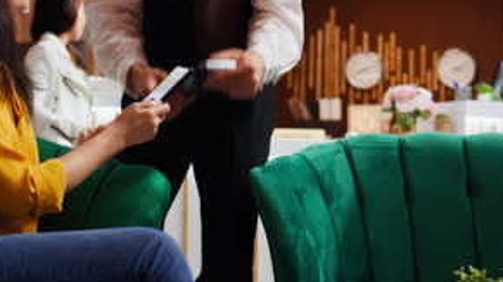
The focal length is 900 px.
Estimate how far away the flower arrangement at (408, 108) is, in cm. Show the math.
Opposite edges: (382, 108), (434, 108)
Actual size ≈ 26.5 cm
Size in the image = 434 − 382 = 52 px
Distance from the camera = focal length × actual size ÷ size in the image = 900 × 26.5 ÷ 52 = 458.7 cm
